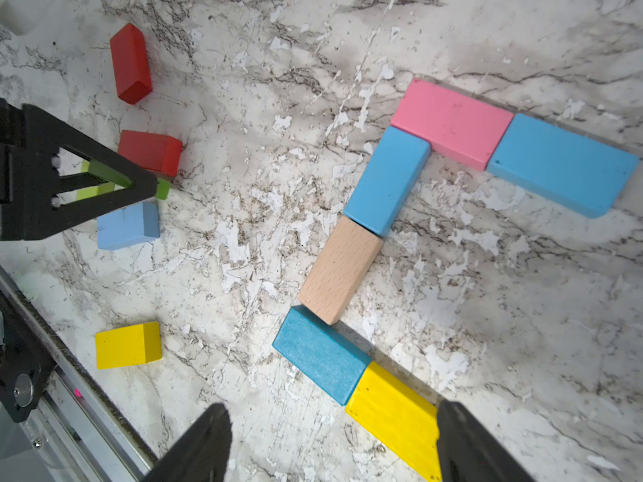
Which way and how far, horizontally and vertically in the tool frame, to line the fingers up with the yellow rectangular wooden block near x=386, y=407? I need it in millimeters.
right 33 mm, then down 64 mm

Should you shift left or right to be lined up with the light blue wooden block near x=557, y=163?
right

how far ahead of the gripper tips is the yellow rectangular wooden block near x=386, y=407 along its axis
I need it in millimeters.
55 mm

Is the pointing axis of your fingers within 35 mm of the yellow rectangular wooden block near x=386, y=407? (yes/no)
no

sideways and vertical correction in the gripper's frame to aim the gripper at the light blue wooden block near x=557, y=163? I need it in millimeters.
right 114 mm, then up 57 mm

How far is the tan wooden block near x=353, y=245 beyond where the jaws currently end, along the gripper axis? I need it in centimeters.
10.6 cm

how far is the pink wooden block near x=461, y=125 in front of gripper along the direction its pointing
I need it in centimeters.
11.8 cm

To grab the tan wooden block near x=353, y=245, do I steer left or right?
right

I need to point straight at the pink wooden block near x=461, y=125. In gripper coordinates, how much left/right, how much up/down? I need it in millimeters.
right 74 mm, then up 71 mm

